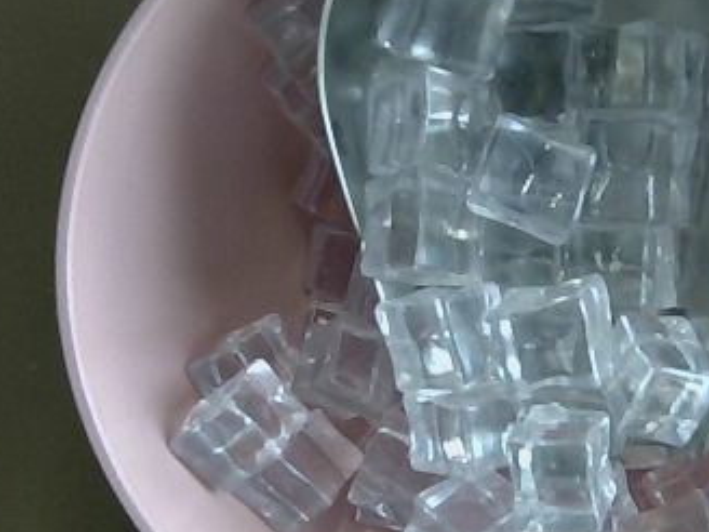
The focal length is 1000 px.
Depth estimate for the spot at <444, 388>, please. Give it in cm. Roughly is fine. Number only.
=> 23
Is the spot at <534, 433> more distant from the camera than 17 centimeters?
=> yep
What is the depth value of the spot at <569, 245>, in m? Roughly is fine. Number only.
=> 0.23
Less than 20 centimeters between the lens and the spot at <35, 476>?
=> nope
